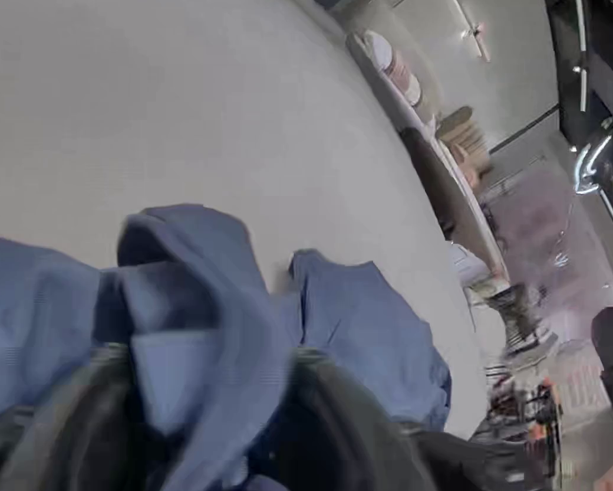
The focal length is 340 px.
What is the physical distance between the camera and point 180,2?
290 mm

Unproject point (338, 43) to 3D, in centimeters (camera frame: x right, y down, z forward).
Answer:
(14.5, -70.3, 105.3)

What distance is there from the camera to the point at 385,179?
0.603 m

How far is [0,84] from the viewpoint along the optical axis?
10.2 cm

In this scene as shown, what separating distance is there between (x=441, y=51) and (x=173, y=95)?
400.7 cm

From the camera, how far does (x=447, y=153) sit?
4284mm

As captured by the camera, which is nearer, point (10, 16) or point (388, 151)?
point (10, 16)

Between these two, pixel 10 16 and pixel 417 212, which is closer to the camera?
pixel 10 16

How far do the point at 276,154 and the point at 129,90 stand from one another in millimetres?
150

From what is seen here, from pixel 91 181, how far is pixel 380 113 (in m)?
1.017

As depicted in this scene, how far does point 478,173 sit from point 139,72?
248.28 inches

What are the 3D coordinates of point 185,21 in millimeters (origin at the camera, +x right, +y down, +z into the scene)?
(-115, -232, 277)

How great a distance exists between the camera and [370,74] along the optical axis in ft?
7.631

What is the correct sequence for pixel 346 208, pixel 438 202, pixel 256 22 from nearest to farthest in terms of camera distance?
pixel 346 208 < pixel 256 22 < pixel 438 202

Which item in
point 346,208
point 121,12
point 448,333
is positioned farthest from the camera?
point 448,333

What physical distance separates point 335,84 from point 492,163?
19.628ft

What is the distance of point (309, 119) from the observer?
42.0cm

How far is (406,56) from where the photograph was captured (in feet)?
9.775

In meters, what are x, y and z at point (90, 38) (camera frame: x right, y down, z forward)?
(-0.141, -0.140, 0.162)

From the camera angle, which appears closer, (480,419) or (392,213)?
(392,213)

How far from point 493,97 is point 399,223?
472.6cm

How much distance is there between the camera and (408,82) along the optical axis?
289.8 cm

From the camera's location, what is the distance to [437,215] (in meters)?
1.772
